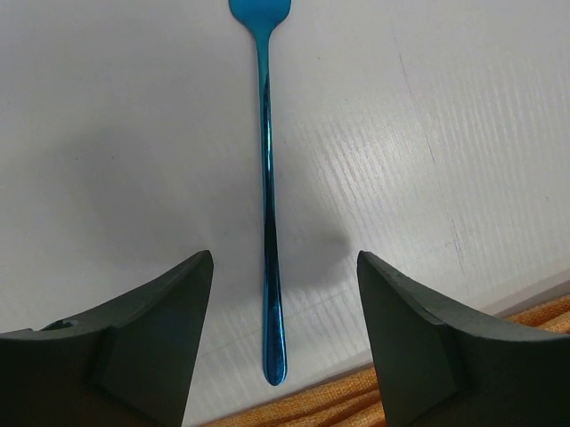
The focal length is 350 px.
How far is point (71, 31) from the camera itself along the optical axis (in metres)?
0.126

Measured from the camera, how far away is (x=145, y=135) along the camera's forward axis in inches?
5.40

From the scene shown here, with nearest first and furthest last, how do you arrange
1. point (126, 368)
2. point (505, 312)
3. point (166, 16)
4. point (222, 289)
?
1. point (126, 368)
2. point (166, 16)
3. point (222, 289)
4. point (505, 312)

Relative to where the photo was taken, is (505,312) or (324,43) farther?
(505,312)

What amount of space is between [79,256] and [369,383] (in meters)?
0.144

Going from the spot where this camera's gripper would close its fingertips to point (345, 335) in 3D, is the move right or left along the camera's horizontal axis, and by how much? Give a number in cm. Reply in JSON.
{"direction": "right", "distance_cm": 2.9}

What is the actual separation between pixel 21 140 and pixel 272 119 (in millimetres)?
96

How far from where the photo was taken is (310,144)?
146 millimetres

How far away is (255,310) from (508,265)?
0.411 ft

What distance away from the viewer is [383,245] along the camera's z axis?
0.160 metres

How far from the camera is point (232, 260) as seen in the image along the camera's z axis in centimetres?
15.3

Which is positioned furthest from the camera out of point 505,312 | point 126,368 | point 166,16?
point 505,312

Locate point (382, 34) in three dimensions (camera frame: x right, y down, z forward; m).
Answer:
(0.038, -0.074, 0.139)

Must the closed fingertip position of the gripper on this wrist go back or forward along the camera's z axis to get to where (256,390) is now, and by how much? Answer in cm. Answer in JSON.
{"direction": "forward", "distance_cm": 1.9}

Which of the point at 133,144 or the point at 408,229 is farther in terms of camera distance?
the point at 408,229

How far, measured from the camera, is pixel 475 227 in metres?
0.164

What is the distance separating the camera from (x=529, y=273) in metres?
0.173

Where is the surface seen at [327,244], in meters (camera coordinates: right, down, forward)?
(0.018, 0.011, 0.157)

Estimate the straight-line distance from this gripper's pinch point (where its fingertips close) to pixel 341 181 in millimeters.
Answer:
42

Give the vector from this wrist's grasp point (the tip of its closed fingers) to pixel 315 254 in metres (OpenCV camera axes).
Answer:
(0.014, -0.001, 0.008)

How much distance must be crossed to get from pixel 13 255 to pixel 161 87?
9.2 centimetres

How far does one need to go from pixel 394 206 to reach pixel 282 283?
0.200 ft

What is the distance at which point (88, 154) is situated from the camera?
0.136m

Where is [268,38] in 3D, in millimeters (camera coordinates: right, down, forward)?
(-7, -69, 133)

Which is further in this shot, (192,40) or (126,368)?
(192,40)

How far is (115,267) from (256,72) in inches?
3.92

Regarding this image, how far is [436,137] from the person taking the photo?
0.152 meters
